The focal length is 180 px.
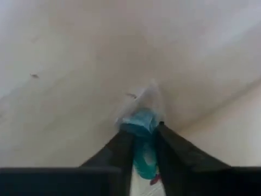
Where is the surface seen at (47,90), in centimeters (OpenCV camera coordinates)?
(-4.9, -0.4, 10.3)

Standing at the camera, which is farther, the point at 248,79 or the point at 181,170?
the point at 248,79

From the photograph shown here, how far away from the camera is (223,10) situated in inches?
3.85

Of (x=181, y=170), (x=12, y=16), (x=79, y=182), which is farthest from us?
(x=12, y=16)

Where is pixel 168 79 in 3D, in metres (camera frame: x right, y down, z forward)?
(0.022, -0.011, 0.105)

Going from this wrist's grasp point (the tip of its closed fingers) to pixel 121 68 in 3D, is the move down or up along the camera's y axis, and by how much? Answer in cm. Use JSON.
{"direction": "up", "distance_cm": 3.7}

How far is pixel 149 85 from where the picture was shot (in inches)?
4.14

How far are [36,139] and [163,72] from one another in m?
0.089

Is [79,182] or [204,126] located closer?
[79,182]

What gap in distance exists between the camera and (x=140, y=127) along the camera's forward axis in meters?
0.093

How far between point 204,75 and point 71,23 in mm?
82

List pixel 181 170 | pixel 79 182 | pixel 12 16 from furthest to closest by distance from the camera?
pixel 12 16 → pixel 181 170 → pixel 79 182

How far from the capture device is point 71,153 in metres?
0.113

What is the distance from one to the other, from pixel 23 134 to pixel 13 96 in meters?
0.024

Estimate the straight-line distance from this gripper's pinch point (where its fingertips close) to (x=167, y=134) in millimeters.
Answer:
25

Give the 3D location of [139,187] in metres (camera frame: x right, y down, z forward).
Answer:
(0.006, 0.061, 0.120)

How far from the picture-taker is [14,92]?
0.103m

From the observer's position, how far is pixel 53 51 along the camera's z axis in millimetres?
99

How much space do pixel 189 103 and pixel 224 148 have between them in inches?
1.61

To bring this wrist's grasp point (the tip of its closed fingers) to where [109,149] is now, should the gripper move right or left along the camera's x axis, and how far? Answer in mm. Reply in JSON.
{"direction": "left", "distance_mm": 17}

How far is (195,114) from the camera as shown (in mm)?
111

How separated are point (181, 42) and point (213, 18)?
0.071 ft

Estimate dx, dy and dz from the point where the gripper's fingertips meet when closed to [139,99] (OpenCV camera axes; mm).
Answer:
(-4, -19, -3)

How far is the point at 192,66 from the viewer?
4.09 inches

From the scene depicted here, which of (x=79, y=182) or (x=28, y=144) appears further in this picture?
(x=28, y=144)

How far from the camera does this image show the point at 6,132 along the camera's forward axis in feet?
0.354

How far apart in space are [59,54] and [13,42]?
0.085ft
